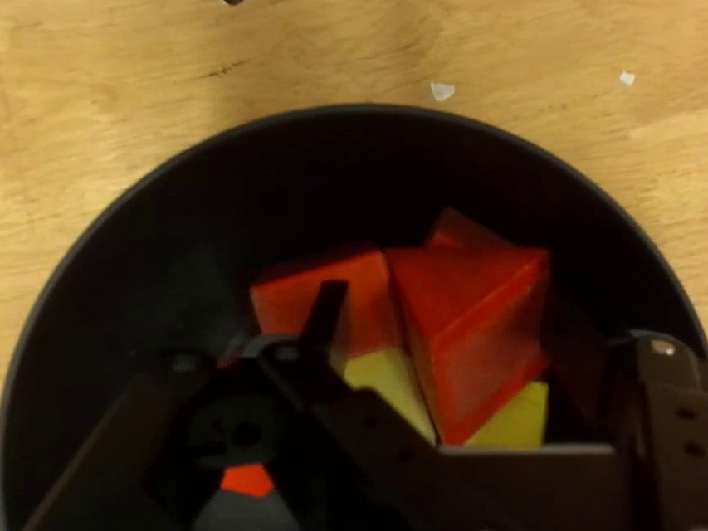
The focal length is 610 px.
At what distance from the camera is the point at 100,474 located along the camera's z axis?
8.7 cm

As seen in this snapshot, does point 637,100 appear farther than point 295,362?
Yes

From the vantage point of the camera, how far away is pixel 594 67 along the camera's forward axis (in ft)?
0.679

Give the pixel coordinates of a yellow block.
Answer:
(392, 381)

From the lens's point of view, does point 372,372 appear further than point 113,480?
Yes

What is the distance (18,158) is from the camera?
20.0cm

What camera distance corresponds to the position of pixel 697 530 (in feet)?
0.233

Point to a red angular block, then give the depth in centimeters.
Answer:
[482,351], 15.3 centimeters

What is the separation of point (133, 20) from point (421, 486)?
0.182 m

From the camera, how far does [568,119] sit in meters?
0.207

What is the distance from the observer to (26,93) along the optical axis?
199 millimetres

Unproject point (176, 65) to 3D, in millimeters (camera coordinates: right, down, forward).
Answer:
(-59, -66, 200)

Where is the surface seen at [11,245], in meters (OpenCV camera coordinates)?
(-0.114, -0.007, 0.201)

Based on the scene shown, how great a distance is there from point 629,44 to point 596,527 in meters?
0.177

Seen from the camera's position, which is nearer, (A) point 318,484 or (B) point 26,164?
(A) point 318,484

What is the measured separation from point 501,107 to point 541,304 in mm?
78

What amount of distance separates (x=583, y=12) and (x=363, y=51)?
7.5 cm

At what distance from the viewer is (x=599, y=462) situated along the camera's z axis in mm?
95

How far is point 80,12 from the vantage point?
198 millimetres
